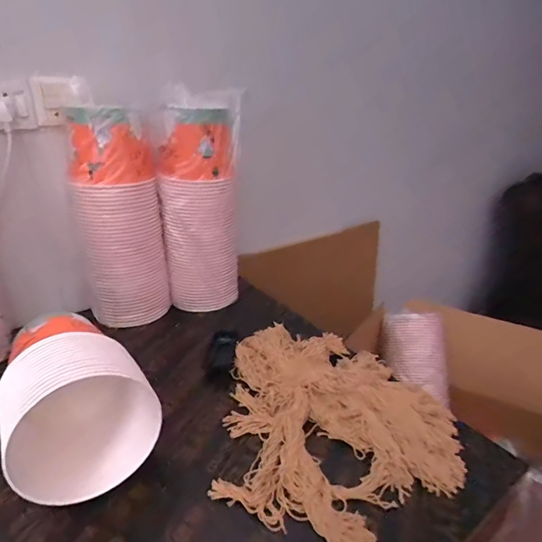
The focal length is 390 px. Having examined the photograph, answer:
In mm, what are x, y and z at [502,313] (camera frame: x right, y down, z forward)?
(685, 125, 1151)

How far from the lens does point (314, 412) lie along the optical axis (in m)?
0.59

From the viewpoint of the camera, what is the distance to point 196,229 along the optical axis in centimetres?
82.0

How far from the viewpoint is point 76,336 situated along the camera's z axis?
0.54 meters

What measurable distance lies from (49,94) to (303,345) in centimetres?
69.7

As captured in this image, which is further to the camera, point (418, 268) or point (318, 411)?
point (418, 268)

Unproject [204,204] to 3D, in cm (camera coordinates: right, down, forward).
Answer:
(-13.5, -13.6, 79.4)

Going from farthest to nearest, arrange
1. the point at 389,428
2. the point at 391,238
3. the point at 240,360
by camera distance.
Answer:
the point at 391,238
the point at 240,360
the point at 389,428

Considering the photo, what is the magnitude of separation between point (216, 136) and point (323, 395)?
1.719 feet

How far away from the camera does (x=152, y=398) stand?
1.645 ft

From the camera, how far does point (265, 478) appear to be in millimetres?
493

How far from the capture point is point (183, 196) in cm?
78.7

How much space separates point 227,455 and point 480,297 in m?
0.85

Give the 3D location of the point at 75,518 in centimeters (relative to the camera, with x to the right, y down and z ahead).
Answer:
(-22.7, 28.8, 45.2)

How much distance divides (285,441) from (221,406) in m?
0.13

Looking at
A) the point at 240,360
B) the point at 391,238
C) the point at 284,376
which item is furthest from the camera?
the point at 391,238

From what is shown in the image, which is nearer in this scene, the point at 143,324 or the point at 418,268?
the point at 143,324

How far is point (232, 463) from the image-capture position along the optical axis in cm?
53.7

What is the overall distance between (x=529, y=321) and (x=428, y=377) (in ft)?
1.12

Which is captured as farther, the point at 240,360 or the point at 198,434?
the point at 240,360

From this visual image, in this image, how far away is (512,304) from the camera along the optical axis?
1.09 metres

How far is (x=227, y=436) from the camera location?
57.2 cm

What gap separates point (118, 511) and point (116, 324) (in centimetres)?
44.4
